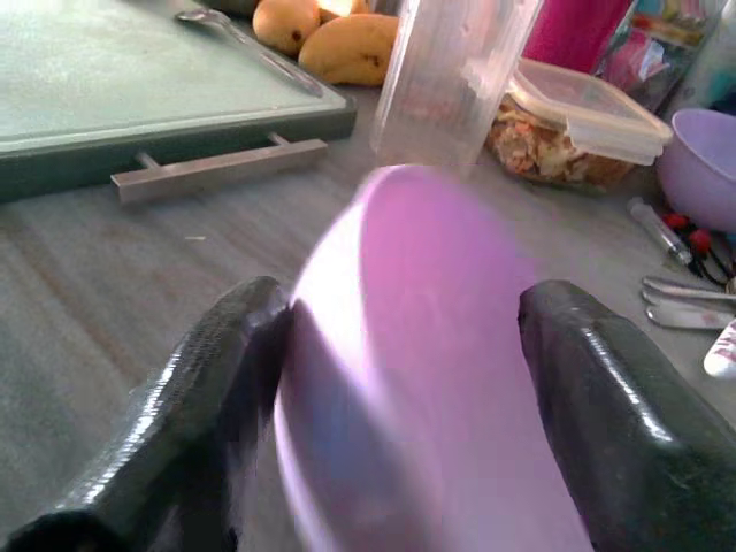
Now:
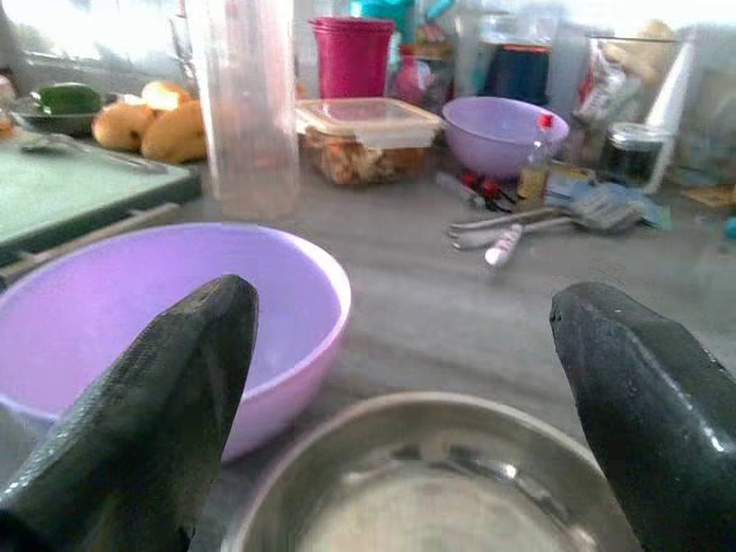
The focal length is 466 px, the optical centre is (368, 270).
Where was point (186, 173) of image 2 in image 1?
[342, 103]
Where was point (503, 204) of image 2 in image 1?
[713, 270]
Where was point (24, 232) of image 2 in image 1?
[155, 129]
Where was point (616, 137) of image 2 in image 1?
out of view
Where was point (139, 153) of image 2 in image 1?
[296, 61]
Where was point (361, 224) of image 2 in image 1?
[531, 240]
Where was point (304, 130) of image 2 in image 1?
[496, 94]
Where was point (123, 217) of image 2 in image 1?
[265, 143]
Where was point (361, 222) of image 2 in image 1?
[532, 237]
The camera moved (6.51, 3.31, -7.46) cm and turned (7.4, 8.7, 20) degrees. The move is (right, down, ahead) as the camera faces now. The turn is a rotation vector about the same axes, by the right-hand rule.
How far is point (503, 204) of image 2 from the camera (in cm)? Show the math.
Match in image 1: (713, 270)
Lens distortion: small
Without the rotation = (713, 270) rotated by (-7.4, -8.7, -20) degrees = (605, 231)
Parallax in x = 605 − 503 = 102 px
Pixels from centre = 605 − 368 = 237 px
Depth = (focal length × move right − pixels from centre × move ahead) ÷ parallax = (466 × 6.51 − 237 × (-7.46)) ÷ 102 = (3033.66 − (-1768.02)) ÷ 102 = 4801.68 ÷ 102 = 47.1 cm
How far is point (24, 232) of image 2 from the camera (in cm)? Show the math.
Match in image 1: (155, 129)
Lens distortion: small
Without the rotation = (155, 129) rotated by (-7.4, -8.7, -20) degrees = (40, 280)
Parallax in y = 280 − 232 = 48 px
Pixels from centre = 280 − 270 = 10 px
Depth = (focal length × move down − pixels from centre × move ahead) ÷ parallax = (466 × 3.31 − 10 × (-7.46)) ÷ 48 = (1542.46 − (-74.6)) ÷ 48 = 1617.06 ÷ 48 = 33.7 cm
